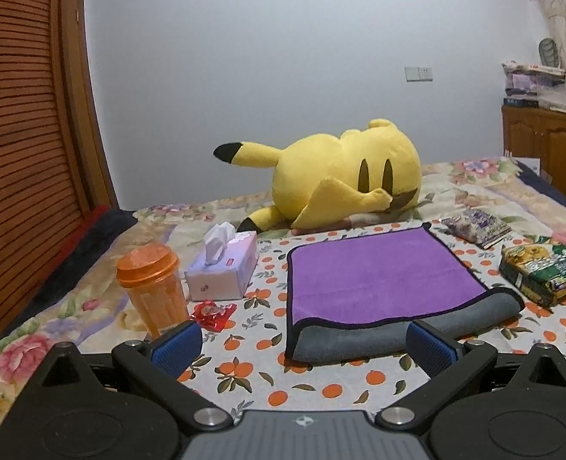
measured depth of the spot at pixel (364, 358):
33 centimeters
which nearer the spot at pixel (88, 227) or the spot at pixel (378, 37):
The spot at pixel (88, 227)
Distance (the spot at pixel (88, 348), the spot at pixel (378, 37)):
195 centimeters
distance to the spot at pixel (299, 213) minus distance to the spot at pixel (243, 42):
-85 centimeters
